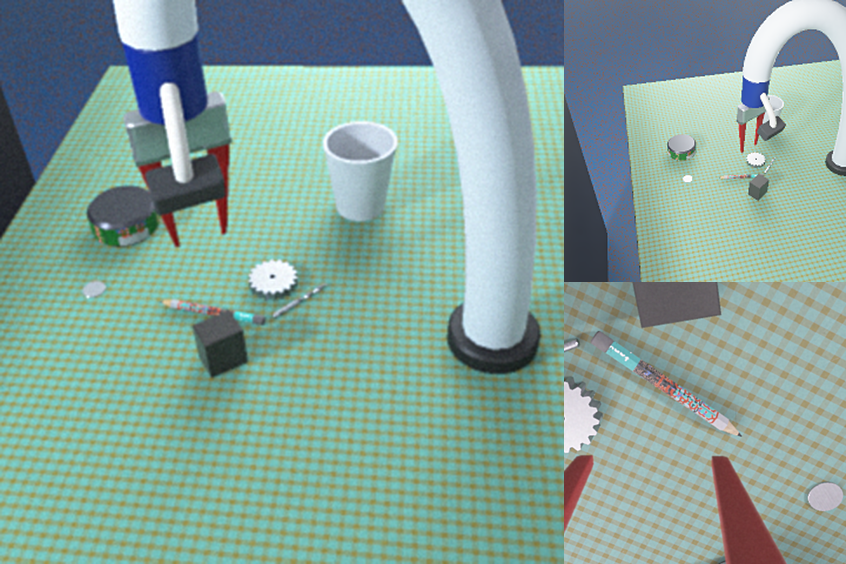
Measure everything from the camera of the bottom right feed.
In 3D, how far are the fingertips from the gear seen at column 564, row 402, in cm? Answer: 12.9cm
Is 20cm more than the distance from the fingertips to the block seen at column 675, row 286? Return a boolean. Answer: True
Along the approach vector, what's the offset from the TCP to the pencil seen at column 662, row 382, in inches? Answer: 4.3in
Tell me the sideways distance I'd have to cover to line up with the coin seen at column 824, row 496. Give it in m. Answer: Right by 0.120m
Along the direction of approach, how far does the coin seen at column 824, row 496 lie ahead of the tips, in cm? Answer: 11.6cm
